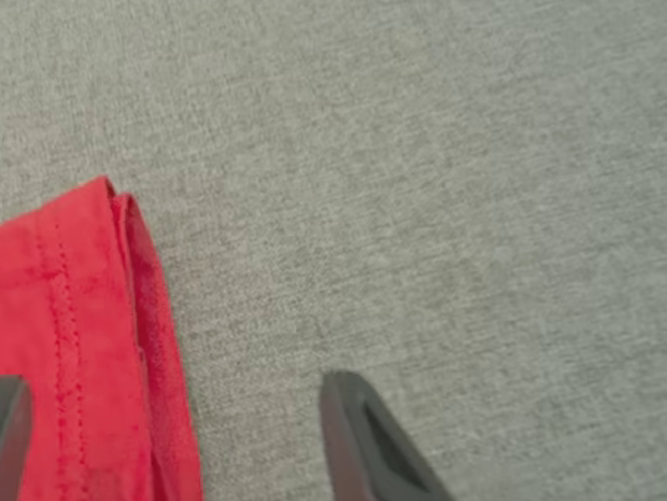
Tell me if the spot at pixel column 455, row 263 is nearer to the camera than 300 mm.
yes

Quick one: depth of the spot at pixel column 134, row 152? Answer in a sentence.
I'd estimate 181 mm.

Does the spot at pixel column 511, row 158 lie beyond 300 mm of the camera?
no

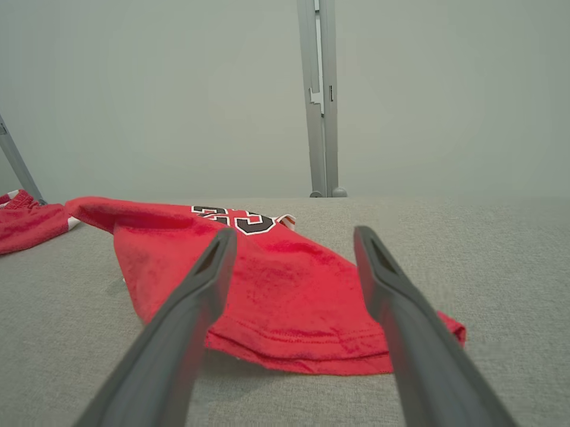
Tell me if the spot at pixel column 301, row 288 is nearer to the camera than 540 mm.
yes

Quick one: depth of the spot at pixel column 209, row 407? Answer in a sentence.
I'd estimate 199 mm.

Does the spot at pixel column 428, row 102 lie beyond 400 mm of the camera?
yes

